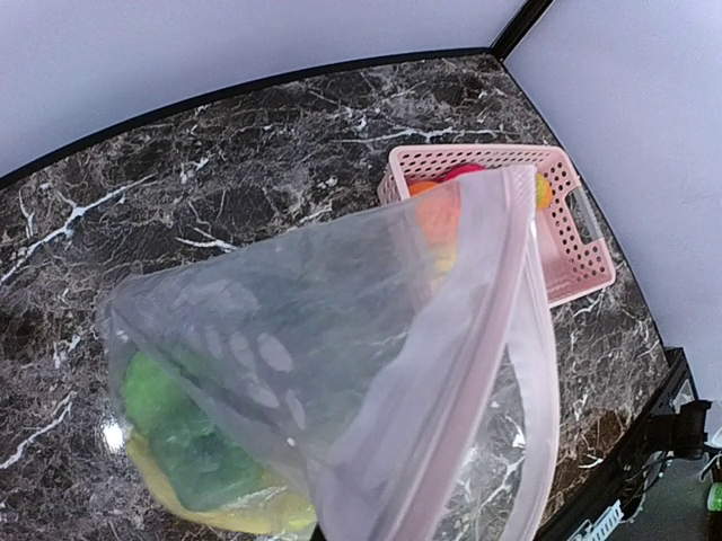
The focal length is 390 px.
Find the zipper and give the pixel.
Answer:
(470, 389)

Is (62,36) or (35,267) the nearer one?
(62,36)

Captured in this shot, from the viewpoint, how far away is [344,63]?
54.3 cm

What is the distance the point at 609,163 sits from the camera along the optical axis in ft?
1.967

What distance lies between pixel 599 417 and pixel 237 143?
0.634 metres

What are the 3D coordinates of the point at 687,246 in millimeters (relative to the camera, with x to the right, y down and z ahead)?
(605, -47, 512)

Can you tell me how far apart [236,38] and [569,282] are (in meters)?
0.562

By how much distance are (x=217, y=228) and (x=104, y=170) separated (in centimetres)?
16.6

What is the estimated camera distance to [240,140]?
0.446 m

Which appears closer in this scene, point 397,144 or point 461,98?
point 397,144

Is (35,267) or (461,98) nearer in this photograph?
(35,267)

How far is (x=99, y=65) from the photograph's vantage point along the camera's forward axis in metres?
0.331

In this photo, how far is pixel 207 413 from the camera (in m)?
0.201

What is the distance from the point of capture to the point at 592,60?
535mm

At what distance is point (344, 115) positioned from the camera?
49.8 cm

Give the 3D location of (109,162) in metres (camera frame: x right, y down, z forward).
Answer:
(-0.291, -0.132, 0.392)

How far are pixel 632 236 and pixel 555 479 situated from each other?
29.36 inches

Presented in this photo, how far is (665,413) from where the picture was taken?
50.1 centimetres
